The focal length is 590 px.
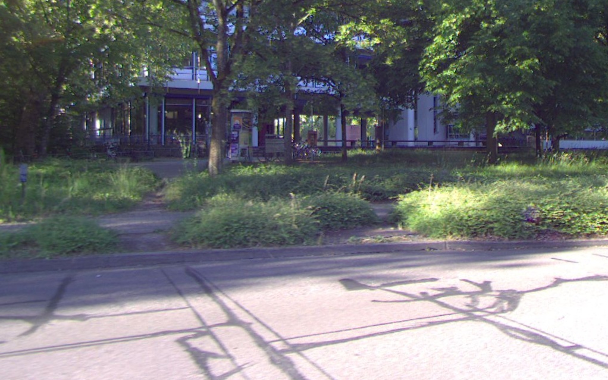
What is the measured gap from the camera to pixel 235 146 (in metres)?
27.0

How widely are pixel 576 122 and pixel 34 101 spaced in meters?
29.0

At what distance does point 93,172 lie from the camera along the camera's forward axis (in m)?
16.5

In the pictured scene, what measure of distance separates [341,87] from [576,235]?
5867 mm

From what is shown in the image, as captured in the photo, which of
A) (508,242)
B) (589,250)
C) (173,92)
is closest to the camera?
(589,250)

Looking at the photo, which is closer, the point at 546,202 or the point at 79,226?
the point at 79,226

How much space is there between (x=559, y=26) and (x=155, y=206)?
560 inches

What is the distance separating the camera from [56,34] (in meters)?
25.2

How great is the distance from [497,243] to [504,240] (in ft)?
0.55

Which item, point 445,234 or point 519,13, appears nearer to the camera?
point 445,234

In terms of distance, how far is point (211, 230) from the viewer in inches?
352

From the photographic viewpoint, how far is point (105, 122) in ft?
194

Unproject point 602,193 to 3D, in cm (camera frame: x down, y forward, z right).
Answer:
(6, 1038, 540)

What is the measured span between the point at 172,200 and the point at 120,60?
19.5m

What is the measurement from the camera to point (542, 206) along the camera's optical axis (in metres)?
9.84

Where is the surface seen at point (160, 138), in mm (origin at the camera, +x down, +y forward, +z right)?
(-3827, 45170, -10936)

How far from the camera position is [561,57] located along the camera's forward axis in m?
21.1

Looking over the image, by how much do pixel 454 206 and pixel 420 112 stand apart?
51569mm

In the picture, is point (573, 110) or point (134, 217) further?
point (573, 110)

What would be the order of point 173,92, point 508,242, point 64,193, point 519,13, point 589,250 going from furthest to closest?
point 173,92
point 519,13
point 64,193
point 508,242
point 589,250

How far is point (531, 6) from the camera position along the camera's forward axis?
1933cm

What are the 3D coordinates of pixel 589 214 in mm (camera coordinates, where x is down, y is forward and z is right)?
(405, 9954, 4916)

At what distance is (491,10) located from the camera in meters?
19.6
